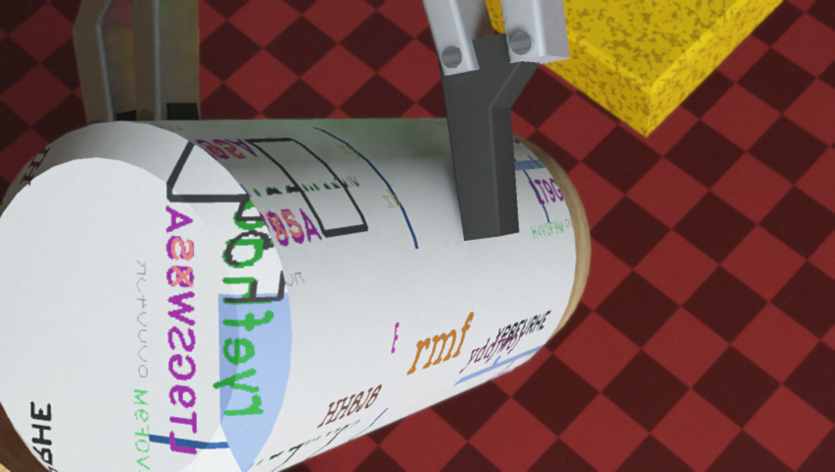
So how far away from us is the surface at x=237, y=49 in this picture? I need it in cm.

Depth: 142.7 cm.

Please report how much more distance separates the camera from the surface at x=660, y=6 than from the surface at x=316, y=361. I need it in cm.

I'd say 23.5 cm.

What's the 3D distance the jar seen at x=262, y=288 to the surface at x=316, y=361? I need it in cm.

Looks like 1.7 cm.

What's the range from the camera to the surface at x=99, y=330? I need it in cm.

22.2 cm, roughly.

What's the distance to the surface at x=422, y=187 from the camera position? I need it in cm.

Estimated at 26.4 cm.

i need the depth for the surface at x=475, y=79
I need it in cm.

Somewhere near 26.4 cm.

